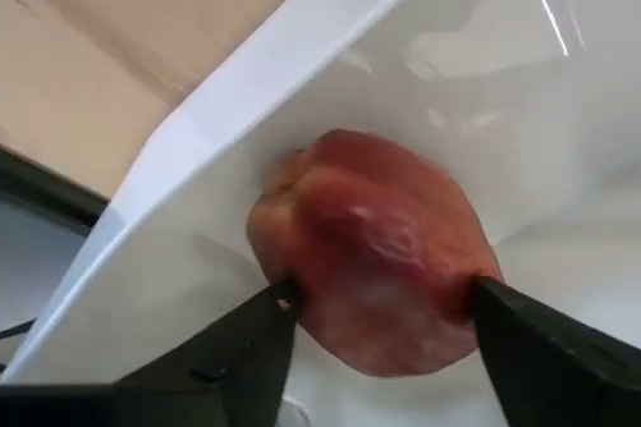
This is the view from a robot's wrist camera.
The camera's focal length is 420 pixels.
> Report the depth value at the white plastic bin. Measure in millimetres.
Looks like 143 mm.
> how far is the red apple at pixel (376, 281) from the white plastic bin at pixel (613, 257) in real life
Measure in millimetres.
Best guess: 95 mm.
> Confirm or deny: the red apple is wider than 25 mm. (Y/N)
Y
